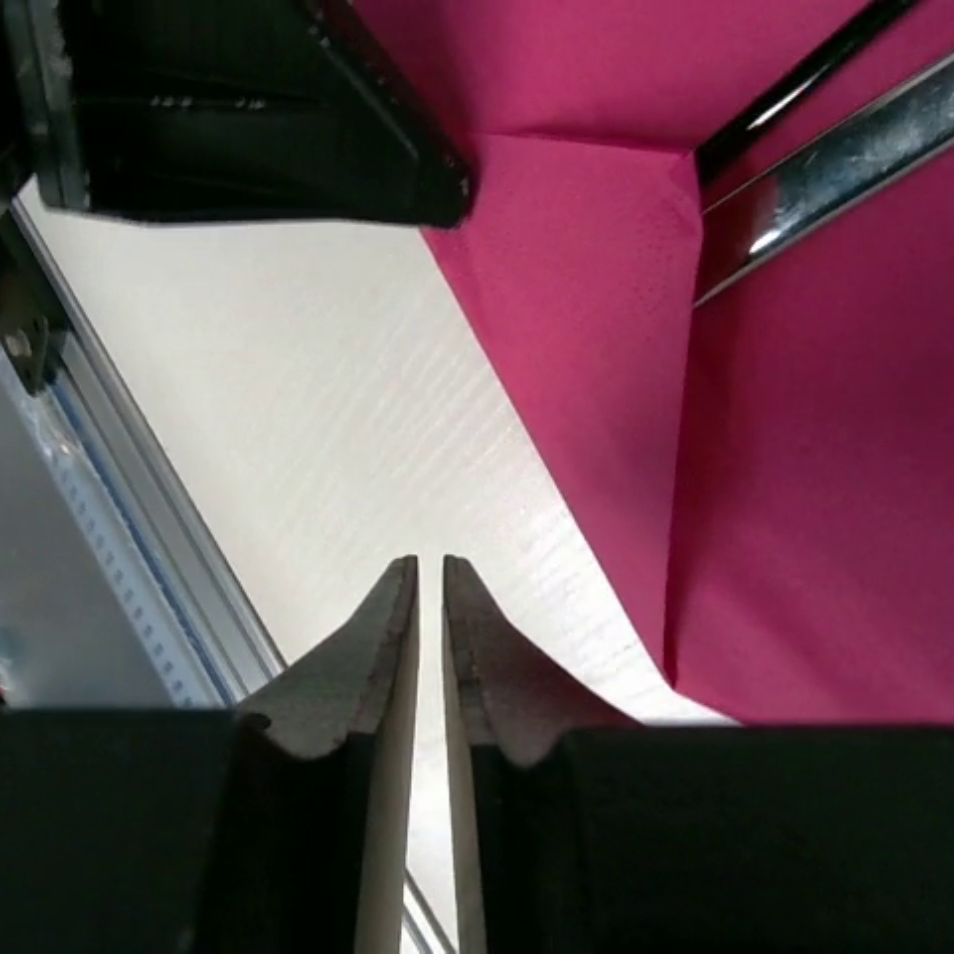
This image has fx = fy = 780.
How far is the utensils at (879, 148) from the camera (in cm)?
12.0
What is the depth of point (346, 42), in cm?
14.8
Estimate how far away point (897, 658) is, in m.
0.14
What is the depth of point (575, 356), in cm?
17.1
